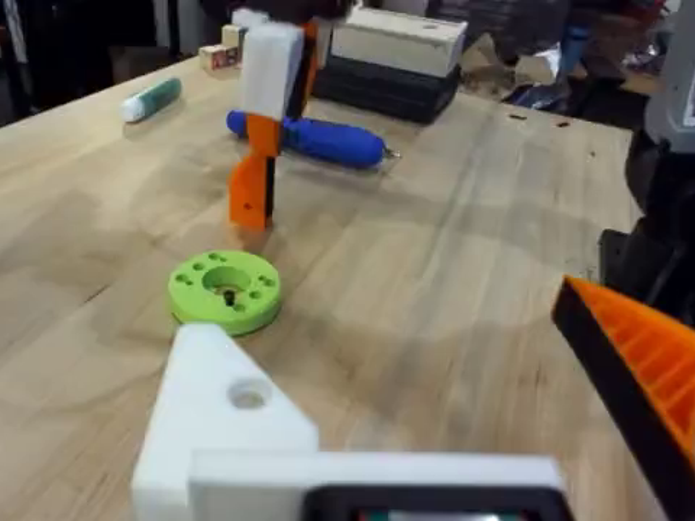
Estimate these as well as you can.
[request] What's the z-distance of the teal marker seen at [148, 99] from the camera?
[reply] 69.8 cm
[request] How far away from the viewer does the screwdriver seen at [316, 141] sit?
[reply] 63.7 cm
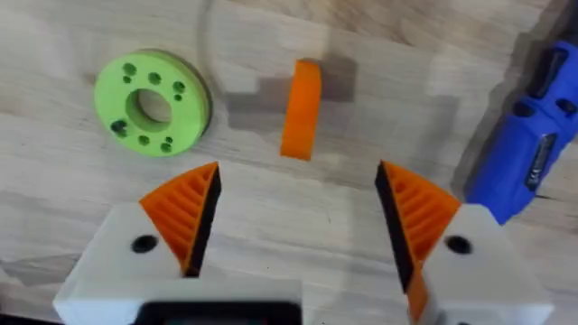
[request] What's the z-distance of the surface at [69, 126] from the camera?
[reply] 30.0 cm
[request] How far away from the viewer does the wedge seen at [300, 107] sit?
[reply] 21.3 cm
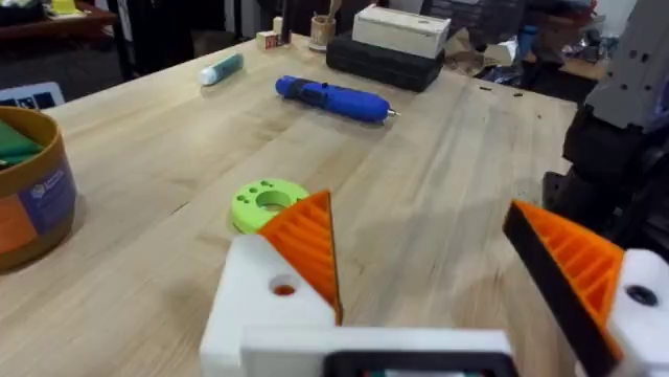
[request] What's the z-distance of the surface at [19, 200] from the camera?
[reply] 30.3 cm
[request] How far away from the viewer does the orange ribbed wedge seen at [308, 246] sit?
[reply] 15.7 cm
